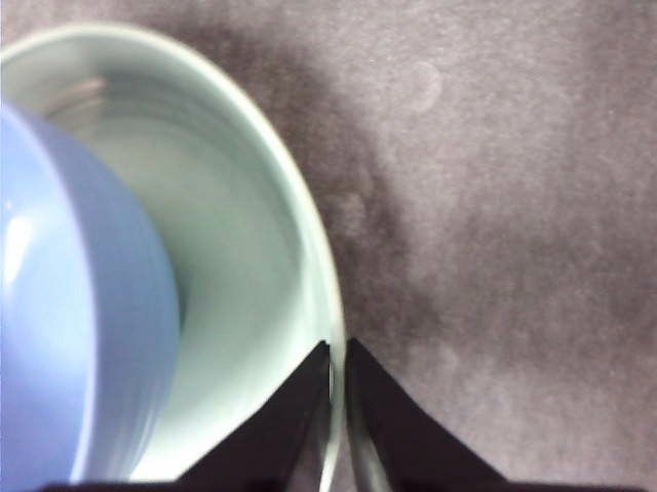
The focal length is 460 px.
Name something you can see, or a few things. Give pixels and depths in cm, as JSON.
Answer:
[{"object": "bowl", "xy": [72, 306], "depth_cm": 17.3}]

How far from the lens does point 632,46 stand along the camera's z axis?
4.61 inches

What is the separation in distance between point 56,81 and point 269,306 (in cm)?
11.2

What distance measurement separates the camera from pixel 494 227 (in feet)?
0.418

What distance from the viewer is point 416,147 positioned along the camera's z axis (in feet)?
0.445

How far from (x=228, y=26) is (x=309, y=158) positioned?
0.187 feet

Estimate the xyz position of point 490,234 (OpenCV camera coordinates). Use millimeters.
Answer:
(42, -3, 128)

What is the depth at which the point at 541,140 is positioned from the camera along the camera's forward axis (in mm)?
124

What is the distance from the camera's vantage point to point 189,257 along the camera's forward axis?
6.17 inches

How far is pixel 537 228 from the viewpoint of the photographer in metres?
0.123

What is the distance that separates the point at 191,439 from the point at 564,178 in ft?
0.458

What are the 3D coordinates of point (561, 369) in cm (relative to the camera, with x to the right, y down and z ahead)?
(5.8, 3.2, 12.0)

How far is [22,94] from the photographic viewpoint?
168mm

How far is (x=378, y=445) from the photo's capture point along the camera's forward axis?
0.077 m

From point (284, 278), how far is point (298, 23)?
8.3 centimetres

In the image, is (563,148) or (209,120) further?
(209,120)

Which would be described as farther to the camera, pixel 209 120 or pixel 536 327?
pixel 209 120

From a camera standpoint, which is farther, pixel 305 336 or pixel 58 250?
pixel 58 250
